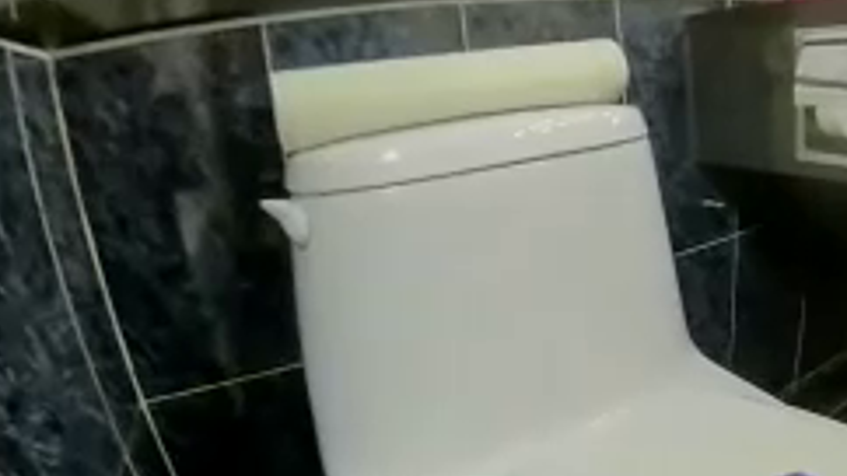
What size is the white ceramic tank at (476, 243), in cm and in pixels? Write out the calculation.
Actual size ≈ 29.9 cm
Edge pixels: (451, 124), (518, 443)
Size in the image = √((518 - 451)² + (443 - 124)²) = 326 px
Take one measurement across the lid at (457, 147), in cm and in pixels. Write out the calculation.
Actual size ≈ 33.6 cm
Edge pixels: (290, 175), (639, 117)
Size in the image = √((639 - 290)² + (175 - 117)²) = 354 px
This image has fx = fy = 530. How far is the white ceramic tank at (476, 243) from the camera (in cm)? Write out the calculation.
Depth = focal length · actual size / size in the image = 530 · 29.9 / 326 = 48.6 cm
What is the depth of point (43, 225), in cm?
38.9
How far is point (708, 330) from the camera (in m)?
0.886
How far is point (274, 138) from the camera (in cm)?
55.6
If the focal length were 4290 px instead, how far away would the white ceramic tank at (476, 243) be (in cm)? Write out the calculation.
Depth = focal length · actual size / size in the image = 4290 · 29.9 / 326 = 393.5 cm
